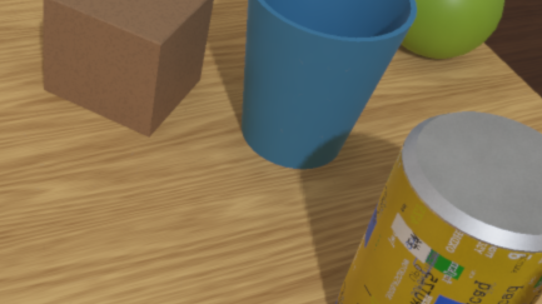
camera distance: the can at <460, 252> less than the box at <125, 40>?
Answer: yes
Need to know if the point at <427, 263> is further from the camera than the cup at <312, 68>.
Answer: no
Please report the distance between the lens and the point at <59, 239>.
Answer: 37.9 centimeters
